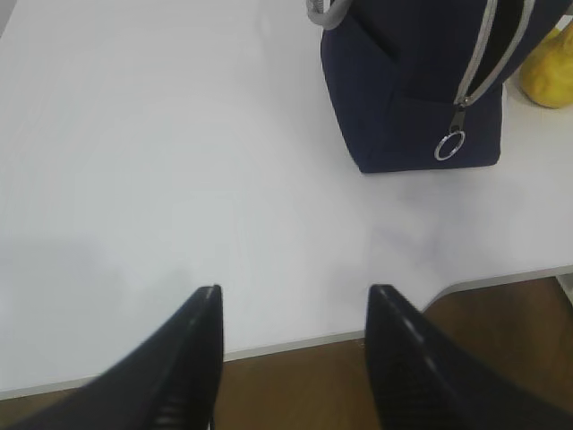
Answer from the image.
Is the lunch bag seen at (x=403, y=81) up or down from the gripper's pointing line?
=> Up.
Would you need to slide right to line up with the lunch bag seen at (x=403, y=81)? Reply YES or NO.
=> YES.
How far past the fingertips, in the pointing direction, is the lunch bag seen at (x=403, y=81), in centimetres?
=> About 24.9 cm.
